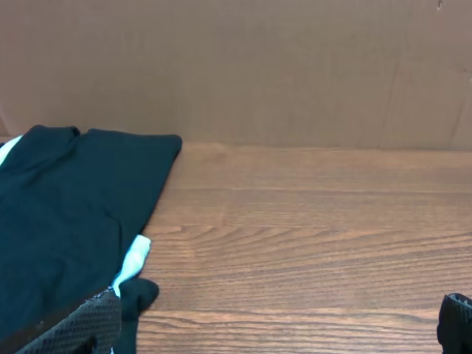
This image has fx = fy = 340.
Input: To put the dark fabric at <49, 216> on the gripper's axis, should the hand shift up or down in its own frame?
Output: down
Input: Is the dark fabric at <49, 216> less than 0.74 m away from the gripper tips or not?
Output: yes
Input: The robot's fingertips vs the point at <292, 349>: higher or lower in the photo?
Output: higher
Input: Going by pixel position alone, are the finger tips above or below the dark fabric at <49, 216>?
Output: below
